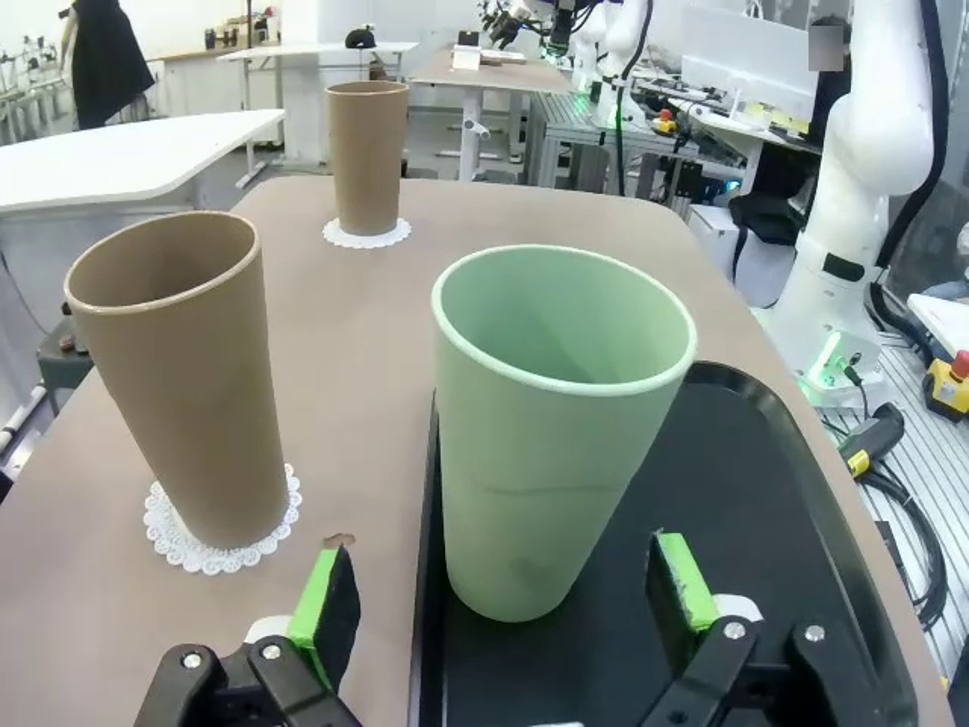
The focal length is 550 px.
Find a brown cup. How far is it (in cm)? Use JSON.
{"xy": [203, 402], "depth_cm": 19.7}
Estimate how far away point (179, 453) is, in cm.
20.9
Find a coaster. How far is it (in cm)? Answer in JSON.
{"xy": [176, 544], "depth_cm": 26.0}
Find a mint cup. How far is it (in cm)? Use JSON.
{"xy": [567, 352], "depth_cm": 22.7}
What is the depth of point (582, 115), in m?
2.034
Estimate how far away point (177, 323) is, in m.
0.170
